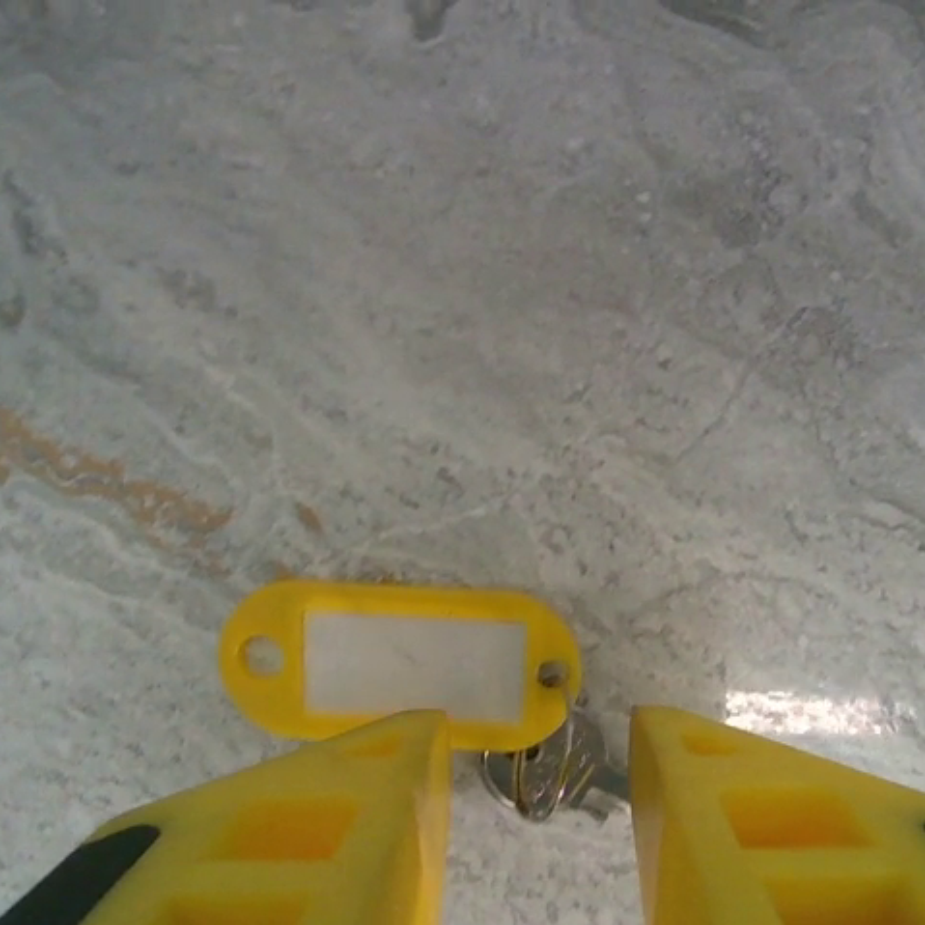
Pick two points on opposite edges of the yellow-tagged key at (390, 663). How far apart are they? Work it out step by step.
True span ≈ 4.9 cm
Edge pixels: (218, 652), (582, 676)
Span in pixels = √((582 - 218)² + (676 - 652)²) = 365 px
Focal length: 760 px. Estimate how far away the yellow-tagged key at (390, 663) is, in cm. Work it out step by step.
Depth = focal length · true span / span in pixels = 760 · 4.9 / 365 = 10.2 cm
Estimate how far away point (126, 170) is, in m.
0.093
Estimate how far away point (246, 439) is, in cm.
9.9
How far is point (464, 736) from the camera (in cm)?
10.2
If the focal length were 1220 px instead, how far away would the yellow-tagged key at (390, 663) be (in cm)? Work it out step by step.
Depth = focal length · true span / span in pixels = 1220 · 4.9 / 365 = 16.4 cm
